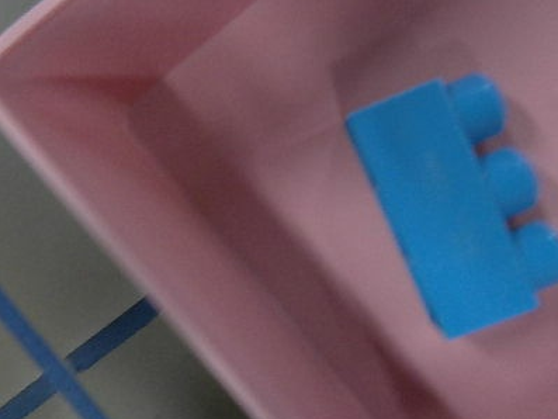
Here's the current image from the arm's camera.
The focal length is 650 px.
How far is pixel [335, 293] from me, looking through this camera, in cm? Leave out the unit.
29.2
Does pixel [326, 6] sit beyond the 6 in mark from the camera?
Yes.
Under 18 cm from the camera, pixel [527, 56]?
No.
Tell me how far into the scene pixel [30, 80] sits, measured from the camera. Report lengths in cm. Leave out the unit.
20.8
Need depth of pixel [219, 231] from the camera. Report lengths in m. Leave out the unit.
0.291
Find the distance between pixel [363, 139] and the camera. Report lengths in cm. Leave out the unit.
27.0
